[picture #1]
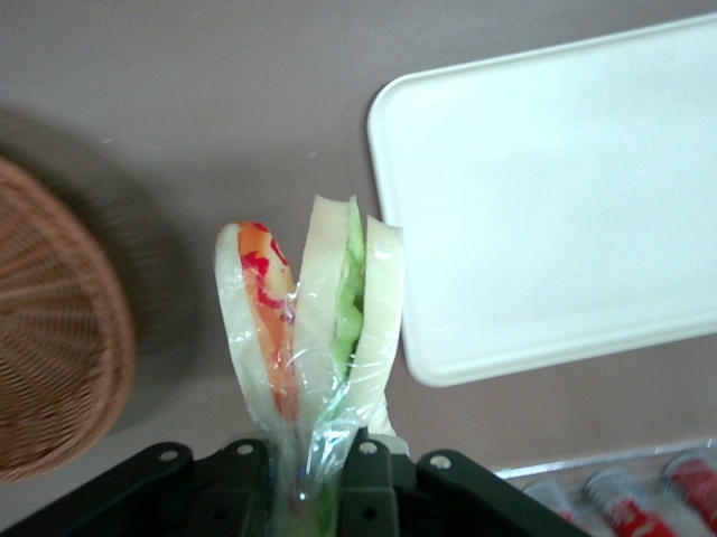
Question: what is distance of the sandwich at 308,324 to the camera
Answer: 0.127 m

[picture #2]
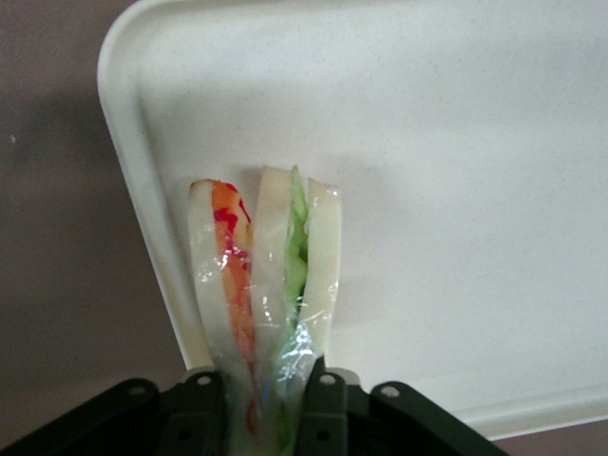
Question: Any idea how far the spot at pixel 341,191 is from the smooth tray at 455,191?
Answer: 0.057 m

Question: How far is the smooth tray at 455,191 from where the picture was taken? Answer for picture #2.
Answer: 0.181 m

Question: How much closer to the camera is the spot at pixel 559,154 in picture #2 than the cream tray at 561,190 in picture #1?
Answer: 0.167 m

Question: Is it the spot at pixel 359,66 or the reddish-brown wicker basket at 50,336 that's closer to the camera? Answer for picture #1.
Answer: the spot at pixel 359,66

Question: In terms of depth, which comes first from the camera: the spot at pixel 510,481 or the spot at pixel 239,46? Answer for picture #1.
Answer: the spot at pixel 239,46

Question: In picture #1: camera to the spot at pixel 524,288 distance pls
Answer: 0.377 m

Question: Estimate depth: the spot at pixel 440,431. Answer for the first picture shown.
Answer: 0.435 m

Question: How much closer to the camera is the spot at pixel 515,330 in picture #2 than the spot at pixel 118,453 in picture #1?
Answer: 0.195 m

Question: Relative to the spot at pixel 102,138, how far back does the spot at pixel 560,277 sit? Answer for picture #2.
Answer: 0.055 m

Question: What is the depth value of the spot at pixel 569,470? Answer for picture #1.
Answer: 0.466 m

